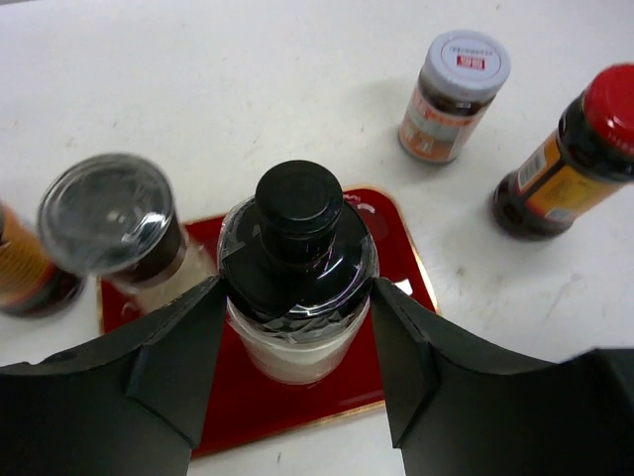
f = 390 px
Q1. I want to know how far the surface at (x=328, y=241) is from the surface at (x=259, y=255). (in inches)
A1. Approx. 1.1 inches.

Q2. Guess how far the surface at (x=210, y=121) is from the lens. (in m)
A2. Approx. 0.370 meters.

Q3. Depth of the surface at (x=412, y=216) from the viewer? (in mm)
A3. Approx. 337 millimeters.

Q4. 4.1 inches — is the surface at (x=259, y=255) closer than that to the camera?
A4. No.

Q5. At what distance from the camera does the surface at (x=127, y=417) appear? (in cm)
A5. Approx. 7.1 centimeters.

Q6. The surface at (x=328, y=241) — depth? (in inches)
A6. Approx. 4.6 inches.

